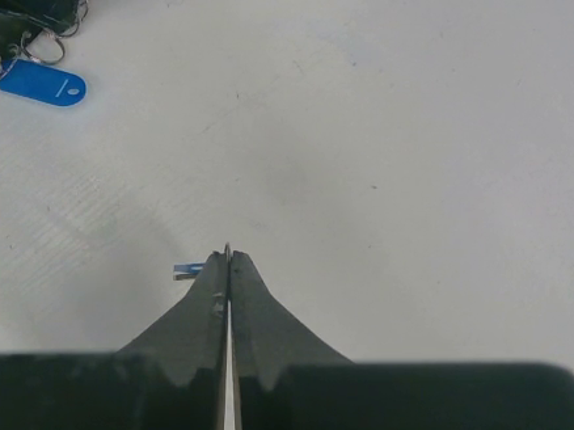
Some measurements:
- Find the distance between the blue tag near (x=43, y=84) and the camera.
[a] 26 centimetres
[b] 53 centimetres
[c] 107 centimetres
- [a] 26 centimetres
- Not the length, the width: how wide is the blue tag near (x=43, y=84)? Round it.
- 2 centimetres.
- length the blue tag near (x=43, y=84) please
[a] 1 centimetre
[b] 7 centimetres
[c] 2 centimetres
[d] 4 centimetres
- [d] 4 centimetres
